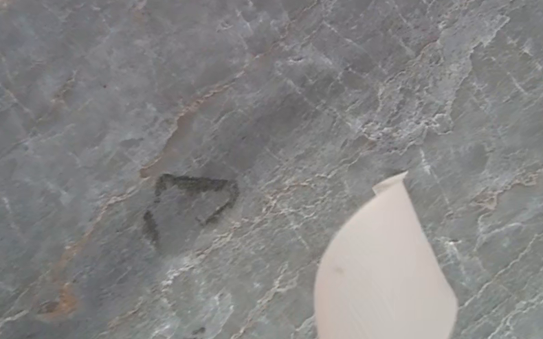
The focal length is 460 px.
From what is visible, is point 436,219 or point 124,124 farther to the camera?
point 124,124

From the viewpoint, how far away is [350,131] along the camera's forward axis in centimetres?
23.3

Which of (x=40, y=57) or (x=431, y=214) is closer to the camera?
(x=431, y=214)

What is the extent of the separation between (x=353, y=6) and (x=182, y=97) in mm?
100

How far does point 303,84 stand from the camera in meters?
0.238

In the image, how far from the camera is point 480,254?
0.719ft

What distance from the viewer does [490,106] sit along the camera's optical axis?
0.734 ft

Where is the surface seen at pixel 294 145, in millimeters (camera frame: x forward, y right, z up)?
(236, 14, 12)

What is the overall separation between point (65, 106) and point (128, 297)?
97 millimetres

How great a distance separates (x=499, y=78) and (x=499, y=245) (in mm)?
80

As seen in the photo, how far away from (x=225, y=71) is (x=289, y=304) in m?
0.115

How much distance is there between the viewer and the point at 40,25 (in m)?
0.259

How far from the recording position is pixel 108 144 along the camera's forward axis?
9.79 inches

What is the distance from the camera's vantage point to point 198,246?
238 mm

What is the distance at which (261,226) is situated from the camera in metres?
0.235

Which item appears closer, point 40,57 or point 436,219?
point 436,219

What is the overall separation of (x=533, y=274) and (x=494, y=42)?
113 mm

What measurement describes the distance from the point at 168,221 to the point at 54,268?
5.9cm

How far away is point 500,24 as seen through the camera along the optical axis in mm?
226

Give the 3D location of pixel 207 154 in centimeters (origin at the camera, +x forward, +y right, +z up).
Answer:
(24.2, -3.0, 0.8)

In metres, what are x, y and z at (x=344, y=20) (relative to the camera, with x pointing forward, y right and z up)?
(0.238, 0.040, 0.074)
